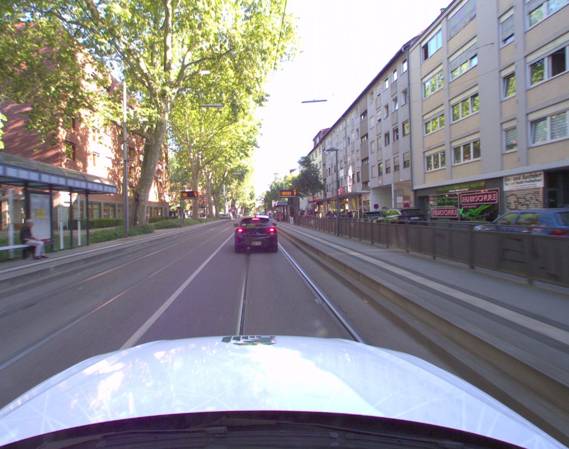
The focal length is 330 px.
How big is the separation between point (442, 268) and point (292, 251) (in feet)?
21.0

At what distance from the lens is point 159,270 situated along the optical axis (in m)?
8.80

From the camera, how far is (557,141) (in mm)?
15988

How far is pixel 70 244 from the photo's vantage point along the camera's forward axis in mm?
12386

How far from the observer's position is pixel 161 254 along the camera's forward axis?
12.4 m

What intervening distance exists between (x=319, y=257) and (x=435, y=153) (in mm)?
19436

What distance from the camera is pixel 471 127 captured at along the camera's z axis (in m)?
21.5

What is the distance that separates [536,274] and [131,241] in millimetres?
13908

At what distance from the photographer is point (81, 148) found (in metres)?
33.9

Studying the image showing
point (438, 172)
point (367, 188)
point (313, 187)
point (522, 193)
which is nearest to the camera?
point (522, 193)

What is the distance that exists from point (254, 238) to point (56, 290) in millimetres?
6796

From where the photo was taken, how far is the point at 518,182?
1837cm

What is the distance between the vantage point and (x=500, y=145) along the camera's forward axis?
19.2 m

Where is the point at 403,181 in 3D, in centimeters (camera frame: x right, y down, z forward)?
(1086, -400, 3224)

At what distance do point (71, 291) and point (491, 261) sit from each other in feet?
27.4

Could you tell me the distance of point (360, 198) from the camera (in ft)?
144

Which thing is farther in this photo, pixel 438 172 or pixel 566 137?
pixel 438 172

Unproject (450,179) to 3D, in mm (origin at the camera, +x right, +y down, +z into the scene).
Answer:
(10963, -3032, 23595)

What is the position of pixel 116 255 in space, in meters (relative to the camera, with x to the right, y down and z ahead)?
(-5.94, 1.07, 10.90)

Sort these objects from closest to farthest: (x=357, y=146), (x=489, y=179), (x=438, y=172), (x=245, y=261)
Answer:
(x=245, y=261)
(x=489, y=179)
(x=438, y=172)
(x=357, y=146)

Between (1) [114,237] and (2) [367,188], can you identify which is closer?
(1) [114,237]

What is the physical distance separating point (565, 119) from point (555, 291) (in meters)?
14.3

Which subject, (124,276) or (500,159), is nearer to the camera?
(124,276)
